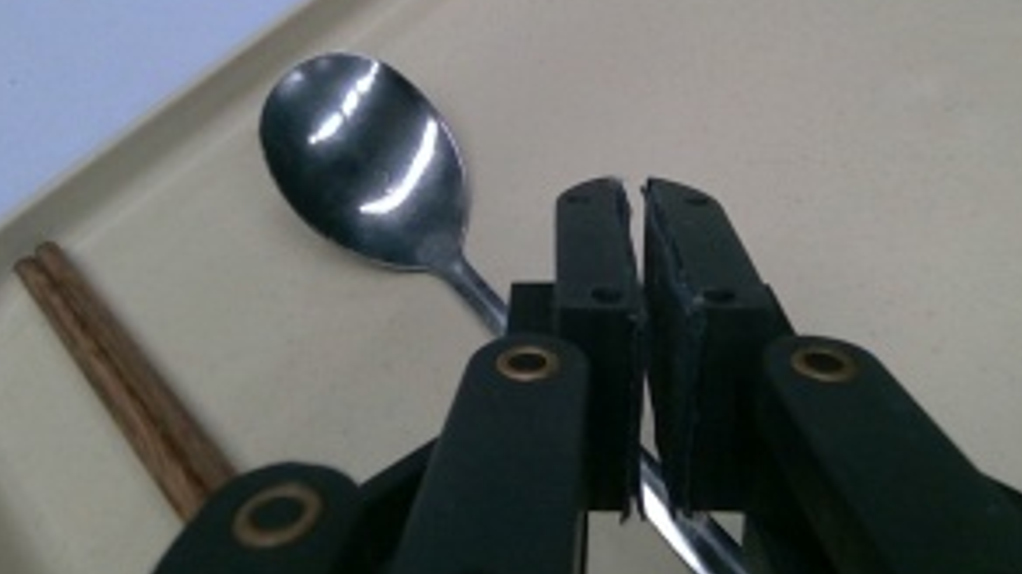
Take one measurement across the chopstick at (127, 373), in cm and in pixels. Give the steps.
Actual size ≈ 1.0 cm
Edge pixels: (98, 392), (147, 360)
Size in pixels = √((147 − 98)² + (392 − 360)²) = 59 px
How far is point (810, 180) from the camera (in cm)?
15.5
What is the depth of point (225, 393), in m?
0.144
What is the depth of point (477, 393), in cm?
6.7
